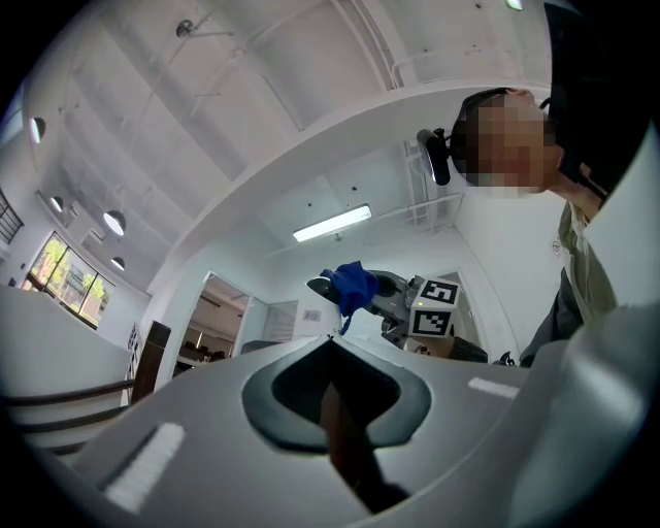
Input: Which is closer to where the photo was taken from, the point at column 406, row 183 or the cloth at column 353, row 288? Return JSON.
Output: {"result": "cloth at column 353, row 288"}
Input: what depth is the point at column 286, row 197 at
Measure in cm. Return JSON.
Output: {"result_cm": 269.5}
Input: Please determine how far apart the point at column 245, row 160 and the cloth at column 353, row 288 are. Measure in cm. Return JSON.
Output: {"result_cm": 239.6}
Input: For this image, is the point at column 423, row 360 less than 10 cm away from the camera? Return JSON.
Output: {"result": true}
